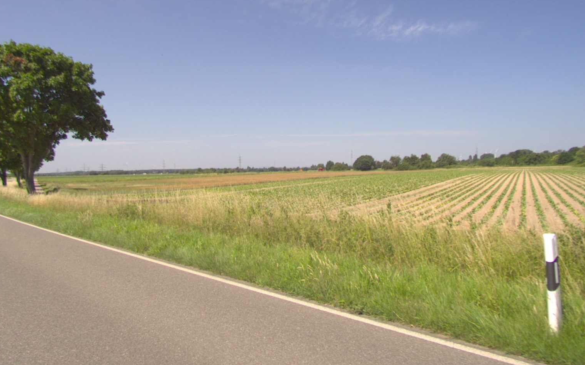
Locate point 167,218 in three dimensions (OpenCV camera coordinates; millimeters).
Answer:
(-3427, 950, 10324)

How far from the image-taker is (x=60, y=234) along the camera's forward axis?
10161 millimetres

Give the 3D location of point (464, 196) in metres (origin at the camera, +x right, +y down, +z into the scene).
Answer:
(14.80, 1.17, 34.44)

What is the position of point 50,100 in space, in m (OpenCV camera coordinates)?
(-18.42, -6.09, 28.04)

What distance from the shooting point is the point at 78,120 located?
2503 cm

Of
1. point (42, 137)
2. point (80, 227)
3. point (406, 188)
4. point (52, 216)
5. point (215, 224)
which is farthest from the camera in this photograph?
point (406, 188)

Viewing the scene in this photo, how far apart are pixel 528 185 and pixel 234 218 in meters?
48.7

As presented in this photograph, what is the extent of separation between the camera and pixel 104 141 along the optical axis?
29.3 metres

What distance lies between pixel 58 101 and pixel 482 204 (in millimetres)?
29090

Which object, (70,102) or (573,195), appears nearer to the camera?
(70,102)

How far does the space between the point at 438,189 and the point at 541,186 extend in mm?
10766

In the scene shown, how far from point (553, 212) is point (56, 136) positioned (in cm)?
3146

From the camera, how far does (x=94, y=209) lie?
14221 mm

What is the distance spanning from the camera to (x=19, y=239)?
946 centimetres

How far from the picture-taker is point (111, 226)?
955cm

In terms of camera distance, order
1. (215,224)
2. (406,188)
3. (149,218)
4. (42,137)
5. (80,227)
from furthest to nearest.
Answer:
(406,188) → (42,137) → (149,218) → (80,227) → (215,224)

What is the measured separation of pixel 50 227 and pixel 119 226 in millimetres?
3313

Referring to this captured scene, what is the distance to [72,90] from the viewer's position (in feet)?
79.5

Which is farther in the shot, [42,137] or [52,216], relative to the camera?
[42,137]

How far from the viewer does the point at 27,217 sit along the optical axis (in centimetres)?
1355

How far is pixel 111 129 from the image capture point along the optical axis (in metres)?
27.4

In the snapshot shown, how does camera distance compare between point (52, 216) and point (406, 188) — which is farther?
point (406, 188)

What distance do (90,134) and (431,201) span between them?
2612 centimetres
